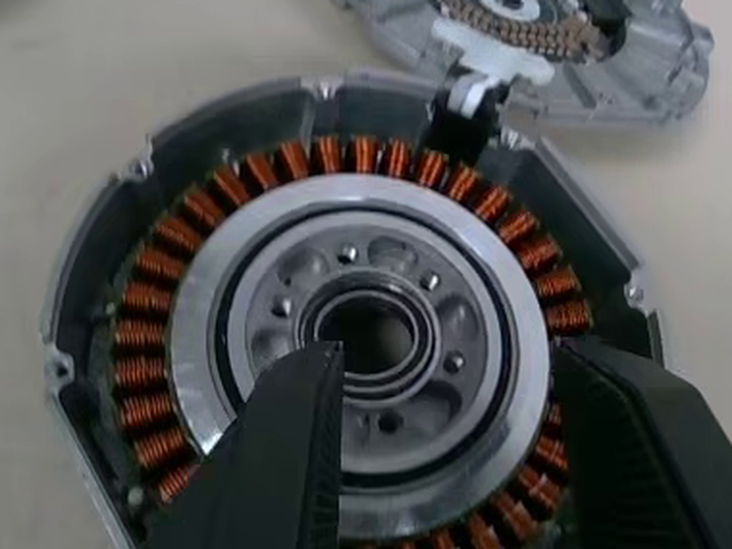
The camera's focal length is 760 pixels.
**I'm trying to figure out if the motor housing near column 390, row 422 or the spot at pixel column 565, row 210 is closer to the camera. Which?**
The motor housing near column 390, row 422.

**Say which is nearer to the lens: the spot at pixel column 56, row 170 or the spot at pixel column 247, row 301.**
The spot at pixel column 247, row 301.

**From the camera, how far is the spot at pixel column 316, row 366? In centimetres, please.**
Around 8.4 cm.

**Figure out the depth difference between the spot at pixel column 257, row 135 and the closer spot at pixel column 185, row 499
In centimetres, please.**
Around 7.2 cm.

